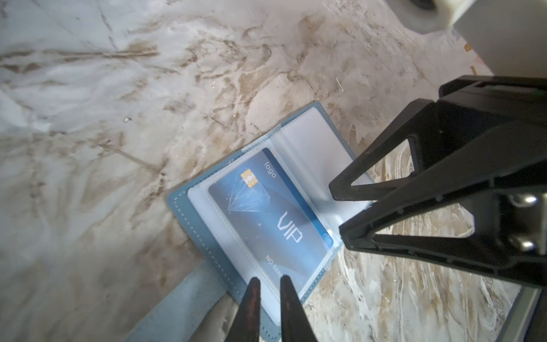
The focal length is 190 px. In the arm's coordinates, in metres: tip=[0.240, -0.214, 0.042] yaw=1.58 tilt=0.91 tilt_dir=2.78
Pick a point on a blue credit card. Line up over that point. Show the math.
Blue credit card: at (270, 215)
Spot straight below the gripper: (247, 284)
Offset right in the picture ≈ 0.011 m
Offset up in the picture ≈ 0.040 m
Picture right, in the arm's axes = (cos(yaw), sin(yaw)) = (cos(1.58), sin(1.58)) = (-0.009, 1.000)
Picture up, in the arm's axes = (-sin(yaw), cos(yaw)) = (-1.000, -0.009)
Move = offset right × picture right + offset up × picture up = 0.011 × (-0.009, 1.000) + 0.040 × (-1.000, -0.009) = (-0.040, 0.011) m
New position = tip + move = (0.240, -0.214) + (-0.040, 0.011) = (0.200, -0.203) m
Distance to move = √((-0.040)² + 0.011²) = 0.041 m
Already lined up (within 0.02 m)? 0.041 ≥ 0.02, so no
